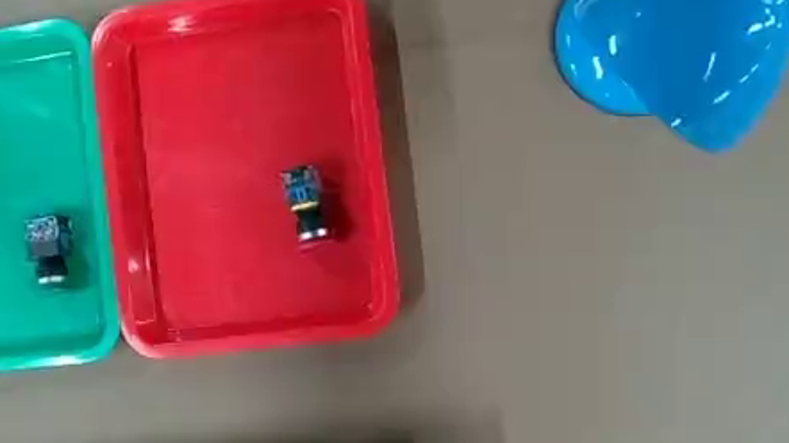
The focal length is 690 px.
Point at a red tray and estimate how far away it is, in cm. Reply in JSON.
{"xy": [234, 88], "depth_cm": 66.6}
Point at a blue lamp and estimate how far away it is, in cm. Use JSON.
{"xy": [679, 36], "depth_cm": 32.3}
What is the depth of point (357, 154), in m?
0.65
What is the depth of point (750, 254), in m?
0.60
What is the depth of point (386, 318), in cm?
61.5
